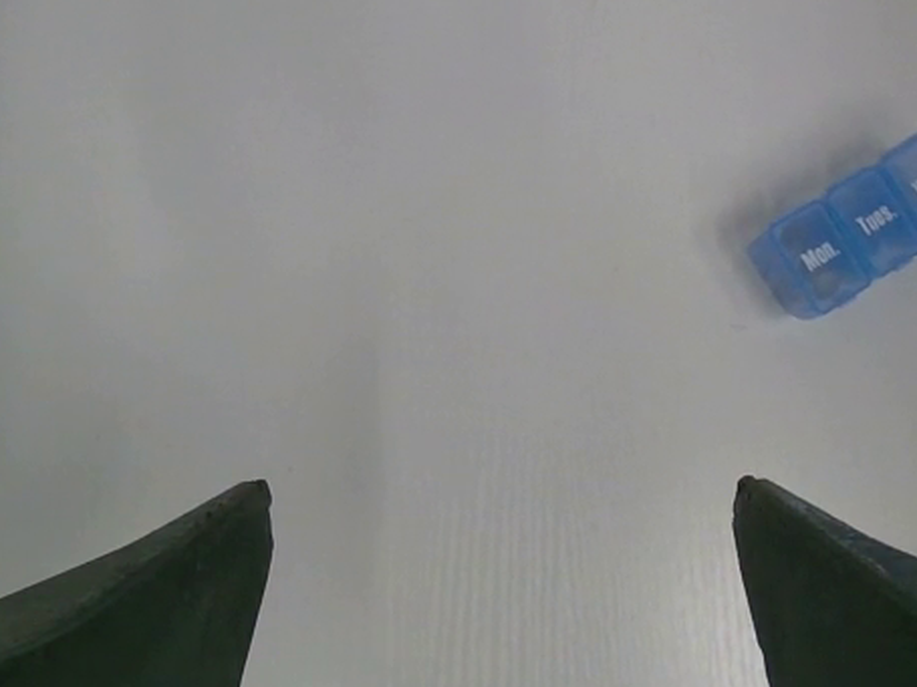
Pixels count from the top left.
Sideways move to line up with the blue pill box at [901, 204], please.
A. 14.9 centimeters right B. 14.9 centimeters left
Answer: A
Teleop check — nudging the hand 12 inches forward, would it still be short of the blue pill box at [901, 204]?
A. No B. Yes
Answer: A
